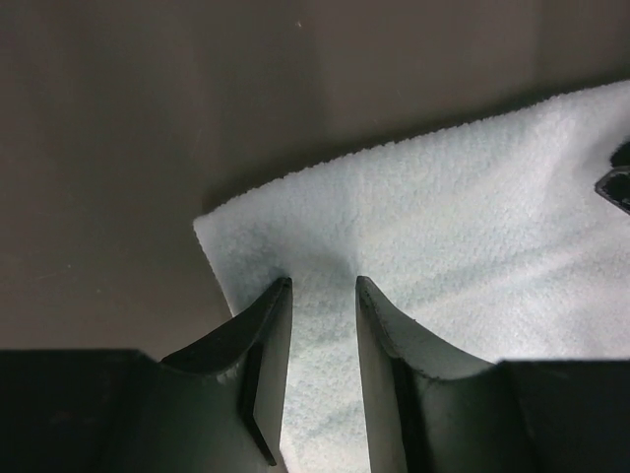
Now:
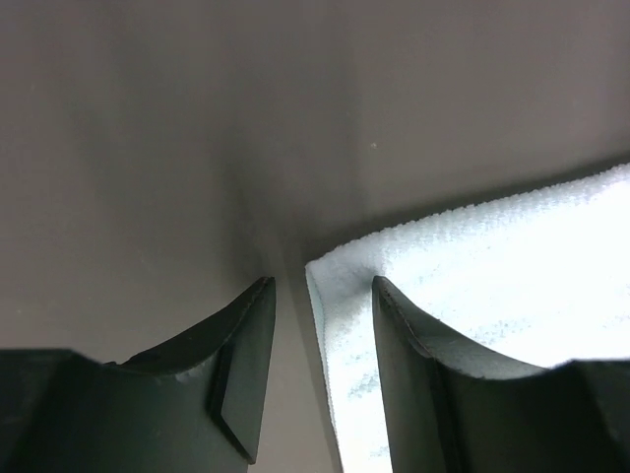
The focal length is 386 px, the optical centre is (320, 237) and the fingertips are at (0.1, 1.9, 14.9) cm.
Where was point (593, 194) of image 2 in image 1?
[527, 129]
